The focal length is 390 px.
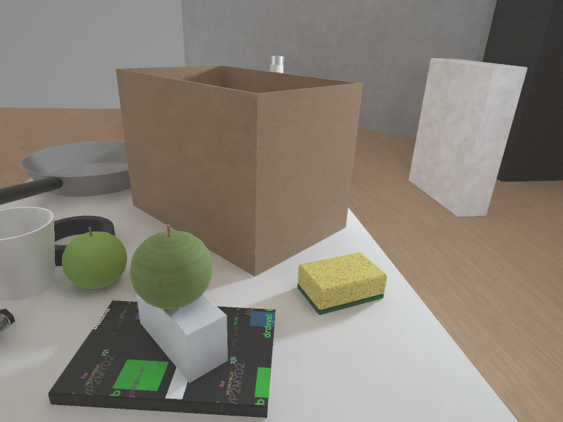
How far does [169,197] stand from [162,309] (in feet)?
0.910

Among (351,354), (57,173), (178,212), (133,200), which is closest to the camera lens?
(351,354)

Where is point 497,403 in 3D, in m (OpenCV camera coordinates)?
(0.183, 0.163, 0.332)

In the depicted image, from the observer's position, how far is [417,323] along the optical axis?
42.1 cm

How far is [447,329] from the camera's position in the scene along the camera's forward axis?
53.69 inches

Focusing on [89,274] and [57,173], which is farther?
[57,173]

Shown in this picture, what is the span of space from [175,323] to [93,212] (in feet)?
1.328

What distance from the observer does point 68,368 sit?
1.093 feet

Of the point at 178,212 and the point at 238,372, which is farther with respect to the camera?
the point at 178,212

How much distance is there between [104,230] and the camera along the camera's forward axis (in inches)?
21.05

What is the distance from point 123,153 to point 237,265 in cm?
50.1

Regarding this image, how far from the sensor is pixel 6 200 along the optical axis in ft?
1.785

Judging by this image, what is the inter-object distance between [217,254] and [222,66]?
0.365 m

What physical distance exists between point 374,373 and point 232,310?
15.2 cm

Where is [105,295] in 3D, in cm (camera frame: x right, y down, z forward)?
(-19.9, 9.5, 44.5)

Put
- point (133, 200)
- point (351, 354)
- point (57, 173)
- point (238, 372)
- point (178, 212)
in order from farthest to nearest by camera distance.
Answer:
point (57, 173) > point (133, 200) > point (178, 212) > point (351, 354) > point (238, 372)

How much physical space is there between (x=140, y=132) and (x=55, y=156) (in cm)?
34.1

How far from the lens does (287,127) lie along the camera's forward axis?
44.9 centimetres

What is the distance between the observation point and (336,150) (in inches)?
21.16

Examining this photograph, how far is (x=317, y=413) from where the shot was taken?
316 mm

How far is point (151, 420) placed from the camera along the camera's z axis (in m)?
0.305

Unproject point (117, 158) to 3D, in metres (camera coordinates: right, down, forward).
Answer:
(-0.360, -0.115, 0.866)

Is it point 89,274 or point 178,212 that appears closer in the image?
point 89,274
